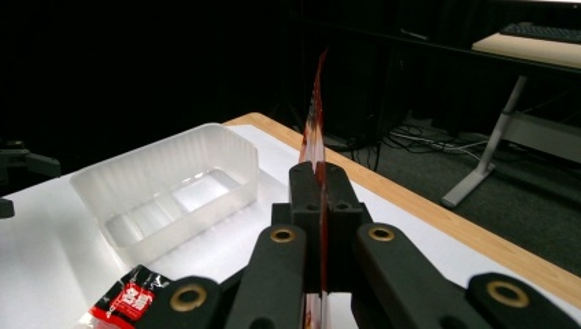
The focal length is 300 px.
- Which one is farther, camera-wise: the point at (580, 215) or the point at (40, 276)?
- the point at (580, 215)
- Camera distance of the point at (372, 14)? A rough figure will do. Don't use digits.
- one hundred forty-six centimetres
- Which is further off, the point at (537, 65) or the point at (117, 193)?
- the point at (537, 65)
- closest to cam between the point at (128, 303) and the point at (199, 140)?
- the point at (128, 303)
- Please give distance of the point at (537, 65) from the point at (199, 140). A rough figure will do. Don't use digits.
- ninety-seven centimetres
- Can you measure the point at (117, 193) to the point at (40, 276)? A rough figure will do. Don't use digits.
- thirteen centimetres
- Now find how far the point at (372, 14) is from the point at (580, 215). A rough figure will do. Don't use digits.
- one hundred thirty-nine centimetres
